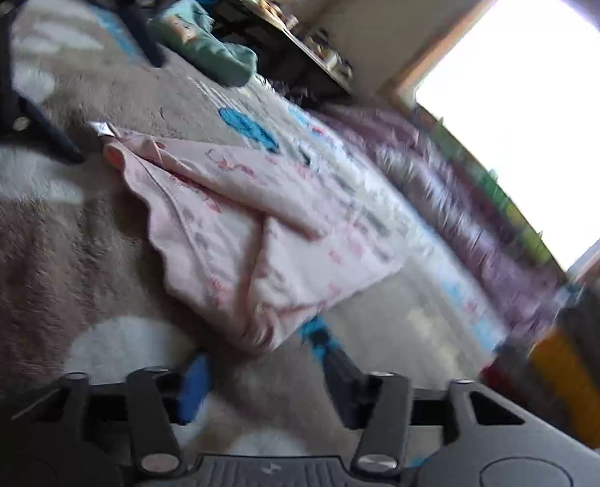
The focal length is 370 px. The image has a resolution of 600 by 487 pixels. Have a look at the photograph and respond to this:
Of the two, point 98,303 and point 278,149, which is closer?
point 98,303

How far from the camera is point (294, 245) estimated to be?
0.855 feet

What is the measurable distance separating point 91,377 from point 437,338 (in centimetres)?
39.5

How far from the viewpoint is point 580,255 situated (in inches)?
59.20

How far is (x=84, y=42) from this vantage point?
0.936 feet

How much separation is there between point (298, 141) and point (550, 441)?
0.633 meters

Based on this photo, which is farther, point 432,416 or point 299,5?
point 299,5

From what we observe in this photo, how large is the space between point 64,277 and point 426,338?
0.355 m

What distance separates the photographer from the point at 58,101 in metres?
0.193

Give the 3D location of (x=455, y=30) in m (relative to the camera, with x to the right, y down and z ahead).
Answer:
(0.905, -1.223, 1.733)

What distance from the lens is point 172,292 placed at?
15.6 cm

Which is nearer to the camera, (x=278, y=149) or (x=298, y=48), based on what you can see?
(x=278, y=149)

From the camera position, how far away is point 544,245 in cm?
149.8

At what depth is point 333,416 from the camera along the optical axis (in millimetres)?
174

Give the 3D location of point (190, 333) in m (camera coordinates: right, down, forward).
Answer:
(-0.046, 0.038, 0.150)

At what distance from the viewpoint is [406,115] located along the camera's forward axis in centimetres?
185.5

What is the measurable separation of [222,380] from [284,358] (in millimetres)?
47

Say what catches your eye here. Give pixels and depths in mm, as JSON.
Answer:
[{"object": "dark cluttered table", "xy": [298, 49], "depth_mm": 1565}]
